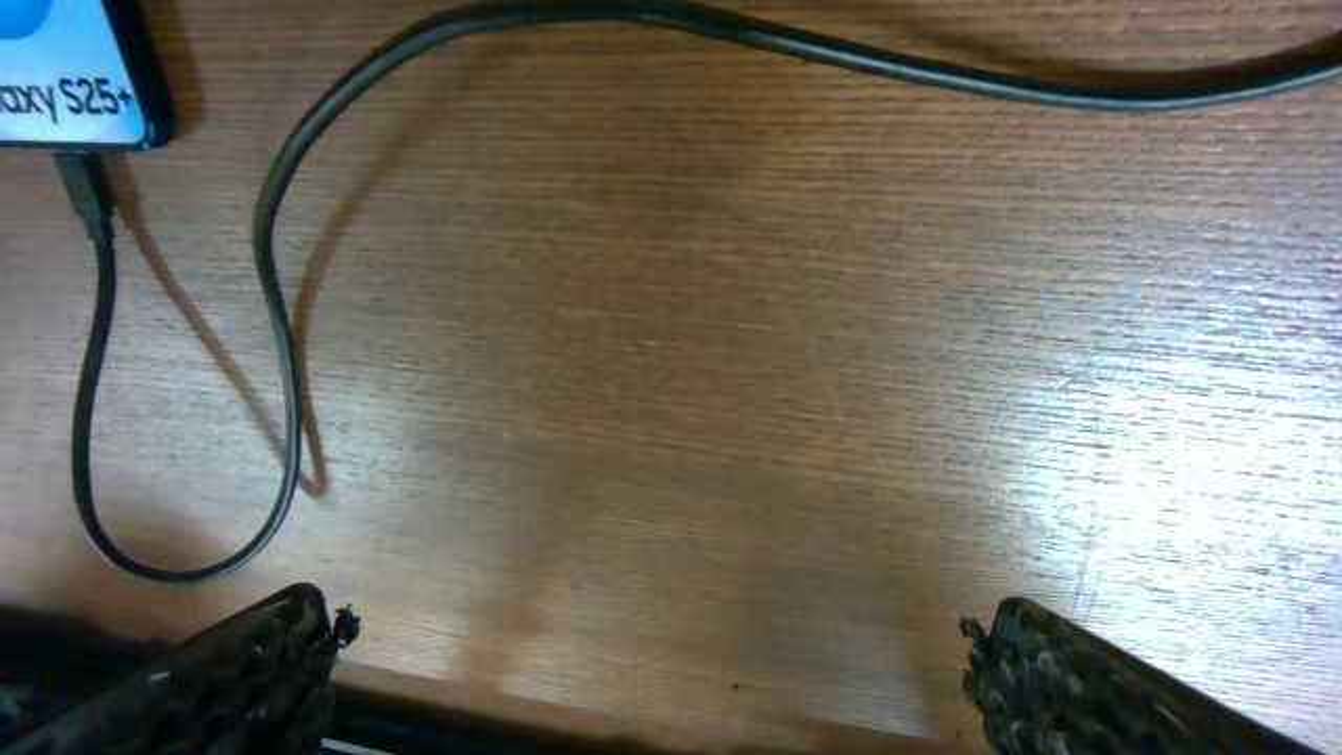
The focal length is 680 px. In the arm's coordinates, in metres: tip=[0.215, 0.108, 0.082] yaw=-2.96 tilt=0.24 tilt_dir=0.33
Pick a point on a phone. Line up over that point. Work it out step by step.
Phone: at (87, 103)
Where the gripper would land: (751, 355)
Error right in the image: about -0.180 m
Error up in the image: about 0.057 m
Image right, in the arm's axes = (cos(yaw), sin(yaw)) = (cos(-2.96), sin(-2.96)) = (-0.984, -0.181)
Image up, in the arm's axes = (-sin(yaw), cos(yaw)) = (0.181, -0.984)
Move = error right * image right + error up * image up = -0.180 * (-0.984, -0.181) + 0.057 * (0.181, -0.984) = (0.187, -0.024) m
New position = tip + move = (0.215, 0.108) + (0.187, -0.024) = (0.402, 0.084) m
Length of the move = sqrt(0.187^2 + (-0.024)^2) = 0.189 m
Already lined up (within 0.02 m)? 0.189 >= 0.02, so no
